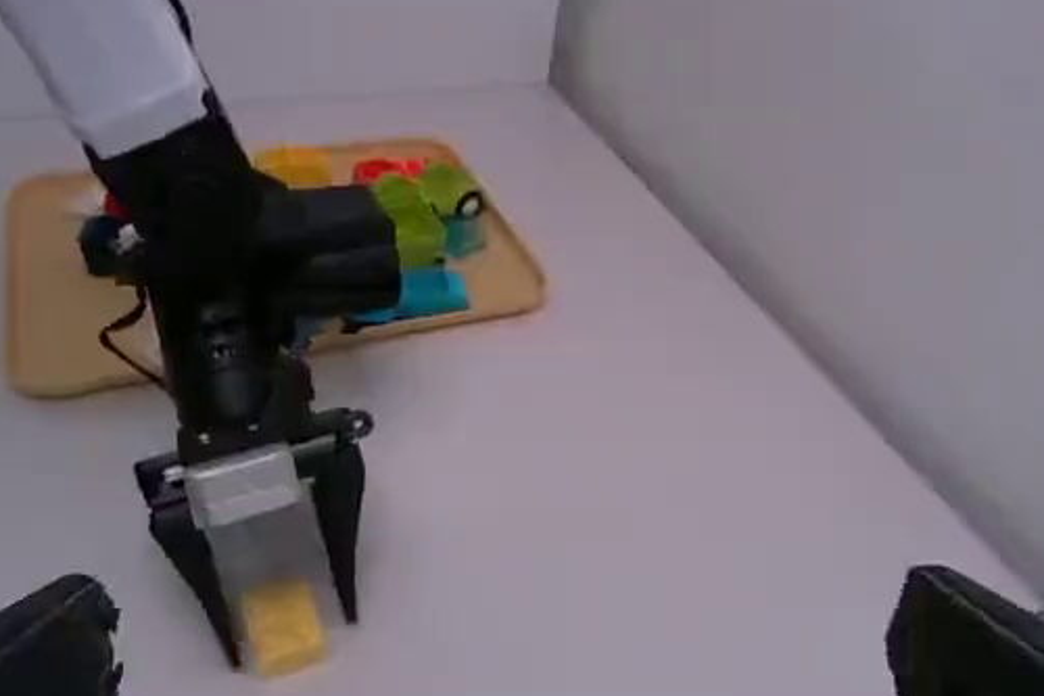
- Determine the physical width of the yellow block at <282, 625>.
- approx. 1.3 inches
- Give the depth of the yellow block at <282, 625> relative to the camera.
- approx. 15.4 inches
